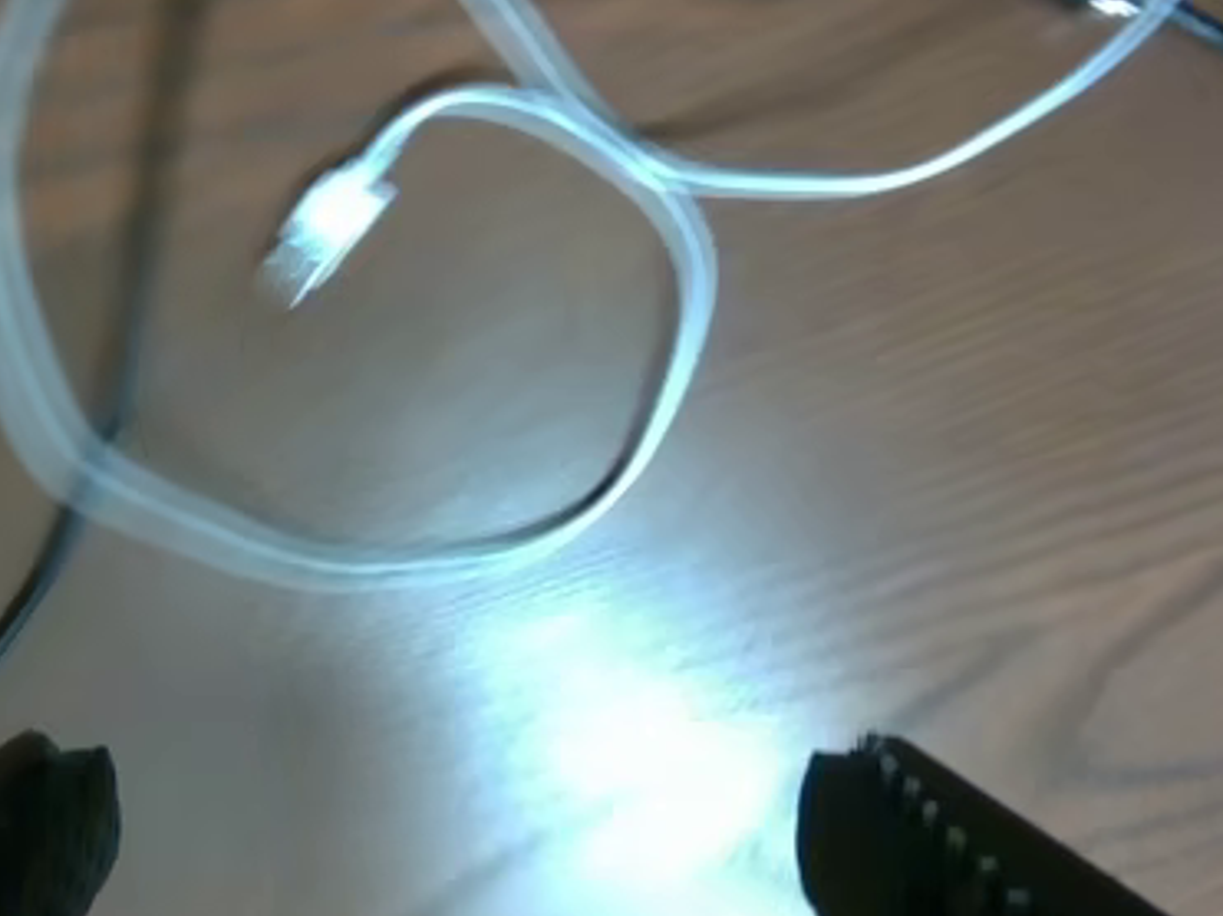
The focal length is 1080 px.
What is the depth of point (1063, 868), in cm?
6.9
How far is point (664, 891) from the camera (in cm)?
30.1
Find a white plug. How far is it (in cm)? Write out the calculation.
Position in the image: (341, 205)
Edge pixels: (272, 290), (367, 172)
Size in pixels = sqrt((367 - 272)**2 + (290 - 172)**2) = 151 px
Actual size ~ 3.4 cm
Distance = focal length * actual size / size in pixels = 1080 * 3.4 / 151 = 24.3 cm
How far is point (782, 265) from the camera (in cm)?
25.9
